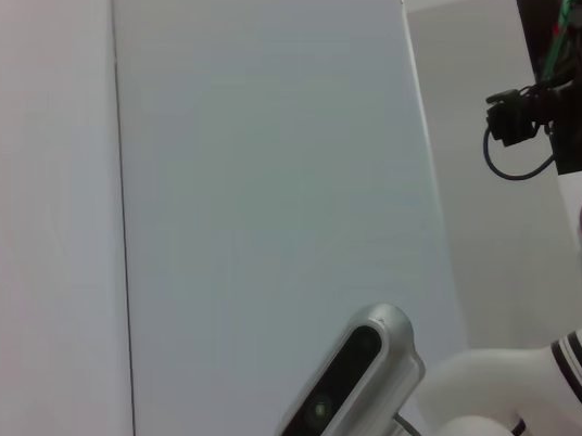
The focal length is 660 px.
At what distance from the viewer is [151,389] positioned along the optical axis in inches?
28.93

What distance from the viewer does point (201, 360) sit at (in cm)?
72.9

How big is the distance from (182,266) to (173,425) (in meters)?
0.176

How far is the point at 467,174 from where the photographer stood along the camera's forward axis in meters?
1.845

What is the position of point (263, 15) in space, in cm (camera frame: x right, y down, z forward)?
(-3.5, -25.4, 83.0)

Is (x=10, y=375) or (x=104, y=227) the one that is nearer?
(x=10, y=375)

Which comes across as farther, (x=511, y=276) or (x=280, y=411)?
(x=511, y=276)

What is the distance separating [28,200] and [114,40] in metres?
0.332

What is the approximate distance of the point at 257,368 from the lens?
2.331 ft

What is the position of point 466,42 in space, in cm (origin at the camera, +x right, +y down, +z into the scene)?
(50.6, -50.8, 194.1)

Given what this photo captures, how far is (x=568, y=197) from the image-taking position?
1811mm

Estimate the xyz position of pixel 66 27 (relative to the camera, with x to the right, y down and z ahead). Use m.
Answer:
(-0.264, -0.225, 0.778)

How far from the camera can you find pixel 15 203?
61.2cm

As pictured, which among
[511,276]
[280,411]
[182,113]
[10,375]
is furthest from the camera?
[511,276]

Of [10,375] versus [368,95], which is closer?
[10,375]

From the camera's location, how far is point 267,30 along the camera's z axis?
82.2cm

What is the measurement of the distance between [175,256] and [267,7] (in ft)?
1.096

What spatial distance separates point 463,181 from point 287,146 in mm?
1174

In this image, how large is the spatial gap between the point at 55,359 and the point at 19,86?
272 mm

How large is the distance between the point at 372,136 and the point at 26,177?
369 millimetres

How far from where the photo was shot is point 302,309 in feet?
2.341

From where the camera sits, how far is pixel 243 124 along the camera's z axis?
794 mm

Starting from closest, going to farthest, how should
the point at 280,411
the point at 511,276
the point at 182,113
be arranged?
1. the point at 280,411
2. the point at 182,113
3. the point at 511,276
